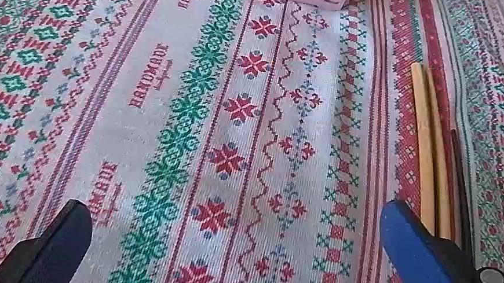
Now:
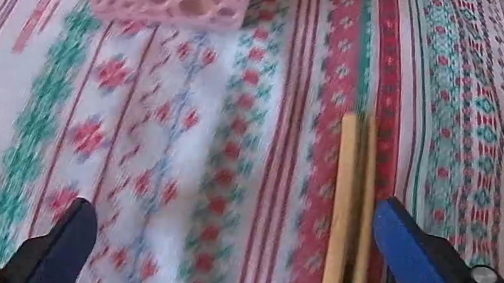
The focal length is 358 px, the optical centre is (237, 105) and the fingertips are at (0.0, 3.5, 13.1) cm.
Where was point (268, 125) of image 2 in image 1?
[368, 66]
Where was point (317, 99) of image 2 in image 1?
[393, 55]
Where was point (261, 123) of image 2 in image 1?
[364, 64]
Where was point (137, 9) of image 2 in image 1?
out of view
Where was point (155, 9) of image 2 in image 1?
out of view
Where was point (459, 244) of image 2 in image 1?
[497, 157]
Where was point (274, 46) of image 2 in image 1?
[362, 21]
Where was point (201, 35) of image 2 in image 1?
[316, 10]
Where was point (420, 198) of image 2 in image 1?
[466, 124]
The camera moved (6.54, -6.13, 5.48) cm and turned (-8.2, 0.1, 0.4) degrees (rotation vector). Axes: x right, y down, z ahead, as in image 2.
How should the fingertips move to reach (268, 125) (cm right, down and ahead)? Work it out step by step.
Same point in image 1: (368, 66)
Lens distortion: small
Corrected for the turn = (368, 66) rotated by (8.2, -0.1, -0.4) degrees = (370, 12)
Parallax in y = 12 - 125 = -113 px
Pixels from centre = 12 - 105 = -93 px
Depth = (focal length × move down - pixels from centre × move ahead) / parallax = (358 × (-6.13) - (-93) × 5.48) / (-113) = (-2194.54 - (-509.64)) / (-113) = -1684.9 / (-113) = 14.9 cm
Right of the camera = (x - centre x) × depth / focal length = (268 - 237) × 14.9 / 358 = 1.3 cm
Down from the camera = (y - centre y) × depth / focal length = (125 - 105) × 14.9 / 358 = 0.8 cm
From the fingertips = (right, down, depth) - fingertips = (1.3, 0.8, 14.9) - (0.0, 3.5, 13.1) = (1.3, -2.7, 1.8) cm
Would closing now pinch that exact spot? no
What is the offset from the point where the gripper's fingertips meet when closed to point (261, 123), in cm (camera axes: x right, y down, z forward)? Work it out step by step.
Same point in image 1: (364, 64)
Lens distortion: small
Corrected for the turn = (364, 64) rotated by (8.2, -0.1, -0.4) degrees = (366, 10)
Parallax in y = 10 - 123 = -113 px
Pixels from centre = 10 - 105 = -95 px
Depth = (focal length × move down - pixels from centre × move ahead) / parallax = (358 × (-6.13) - (-95) × 5.48) / (-113) = (-2194.54 - (-520.6)) / (-113) = -1673.94 / (-113) = 14.8 cm
Right of the camera = (x - centre x) × depth / focal length = (261 - 237) × 14.8 / 358 = 1.0 cm
Down from the camera = (y - centre y) × depth / focal length = (123 - 105) × 14.8 / 358 = 0.7 cm
From the fingertips = (right, down, depth) - fingertips = (1.0, 0.7, 14.8) - (0.0, 3.5, 13.1) = (1.0, -2.8, 1.7) cm
Would closing now pinch that exact spot? no
